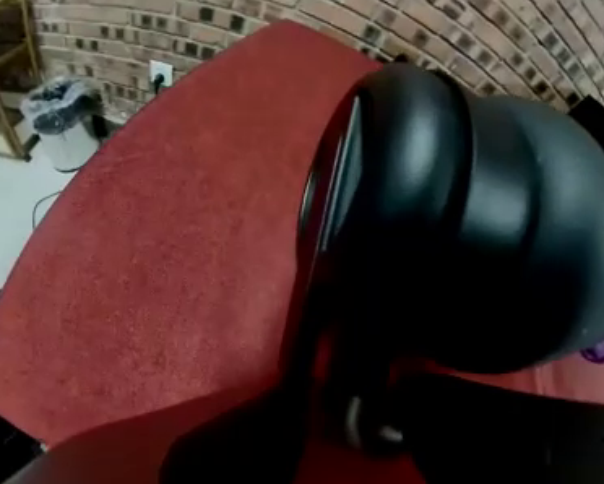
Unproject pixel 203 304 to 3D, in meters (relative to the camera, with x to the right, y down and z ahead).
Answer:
(-0.050, 0.031, 0.120)

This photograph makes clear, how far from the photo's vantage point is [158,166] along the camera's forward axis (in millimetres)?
152

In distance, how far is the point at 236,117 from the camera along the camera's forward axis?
0.637ft

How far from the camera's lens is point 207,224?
0.14 metres

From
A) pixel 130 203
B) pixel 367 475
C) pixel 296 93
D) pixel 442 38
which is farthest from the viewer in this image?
pixel 442 38

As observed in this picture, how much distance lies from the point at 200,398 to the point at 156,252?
7.6cm

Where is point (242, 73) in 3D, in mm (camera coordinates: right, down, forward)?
(-67, -173, 229)

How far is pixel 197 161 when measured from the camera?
0.535 ft

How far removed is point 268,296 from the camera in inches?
5.20

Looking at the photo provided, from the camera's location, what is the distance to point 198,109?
0.19 m

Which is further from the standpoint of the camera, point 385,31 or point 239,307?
point 385,31

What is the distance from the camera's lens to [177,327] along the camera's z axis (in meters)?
0.11

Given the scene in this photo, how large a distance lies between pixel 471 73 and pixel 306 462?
0.89 m

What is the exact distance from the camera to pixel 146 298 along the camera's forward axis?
11.3cm

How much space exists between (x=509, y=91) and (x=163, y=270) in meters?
0.93

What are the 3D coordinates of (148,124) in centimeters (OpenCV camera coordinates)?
(-11.7, -8.7, 16.5)

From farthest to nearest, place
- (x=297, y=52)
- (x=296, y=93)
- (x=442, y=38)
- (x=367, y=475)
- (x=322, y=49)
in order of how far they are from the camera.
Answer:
1. (x=442, y=38)
2. (x=322, y=49)
3. (x=297, y=52)
4. (x=296, y=93)
5. (x=367, y=475)

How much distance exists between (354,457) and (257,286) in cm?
10.4

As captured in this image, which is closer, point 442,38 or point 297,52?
point 297,52

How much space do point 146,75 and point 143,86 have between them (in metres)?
0.06

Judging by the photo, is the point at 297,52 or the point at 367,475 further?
the point at 297,52

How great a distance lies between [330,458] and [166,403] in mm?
82

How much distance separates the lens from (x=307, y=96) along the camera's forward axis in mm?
243
